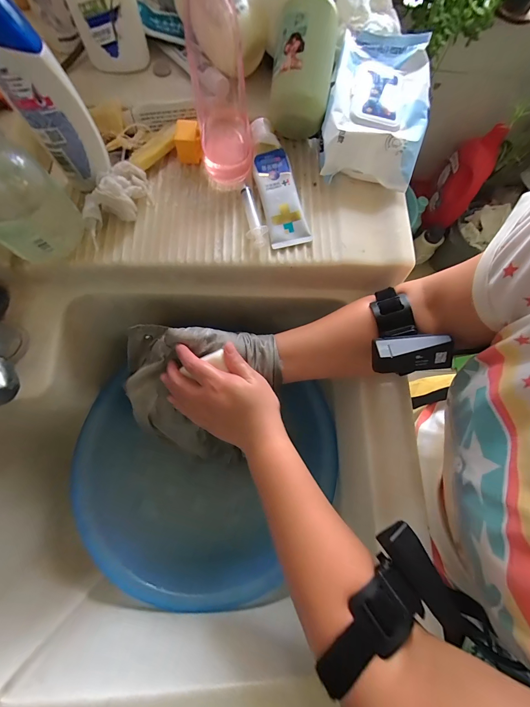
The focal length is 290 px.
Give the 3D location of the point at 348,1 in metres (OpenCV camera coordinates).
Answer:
(0.103, -0.438, 0.358)

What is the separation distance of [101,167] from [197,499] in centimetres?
48.0

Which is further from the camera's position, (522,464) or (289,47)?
(289,47)

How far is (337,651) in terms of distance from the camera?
0.659 feet

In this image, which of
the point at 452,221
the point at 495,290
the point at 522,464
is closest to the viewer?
the point at 522,464

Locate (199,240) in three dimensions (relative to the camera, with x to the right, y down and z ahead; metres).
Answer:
(-0.077, -0.133, 0.342)

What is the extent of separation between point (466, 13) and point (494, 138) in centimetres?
48.3

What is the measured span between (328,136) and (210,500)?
543 millimetres

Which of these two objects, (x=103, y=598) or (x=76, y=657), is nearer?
(x=76, y=657)

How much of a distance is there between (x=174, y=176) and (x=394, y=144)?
26.8cm

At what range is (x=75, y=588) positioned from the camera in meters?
0.393

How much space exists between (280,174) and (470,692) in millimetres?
461

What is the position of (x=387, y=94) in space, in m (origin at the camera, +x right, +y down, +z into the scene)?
(0.178, -0.377, 0.419)

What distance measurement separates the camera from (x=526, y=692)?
0.547 feet

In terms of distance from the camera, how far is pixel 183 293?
380 millimetres

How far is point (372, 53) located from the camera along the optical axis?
0.381 m

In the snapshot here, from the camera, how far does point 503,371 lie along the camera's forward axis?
224 mm

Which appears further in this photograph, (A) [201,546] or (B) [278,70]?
(A) [201,546]

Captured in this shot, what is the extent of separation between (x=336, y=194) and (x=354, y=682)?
44.8cm

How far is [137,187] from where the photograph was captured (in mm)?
334

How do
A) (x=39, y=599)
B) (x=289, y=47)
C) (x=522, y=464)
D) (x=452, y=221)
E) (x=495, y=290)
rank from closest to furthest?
(x=522, y=464), (x=495, y=290), (x=289, y=47), (x=39, y=599), (x=452, y=221)

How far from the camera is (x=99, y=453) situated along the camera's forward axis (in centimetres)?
44.1

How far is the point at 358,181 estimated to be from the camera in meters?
0.364
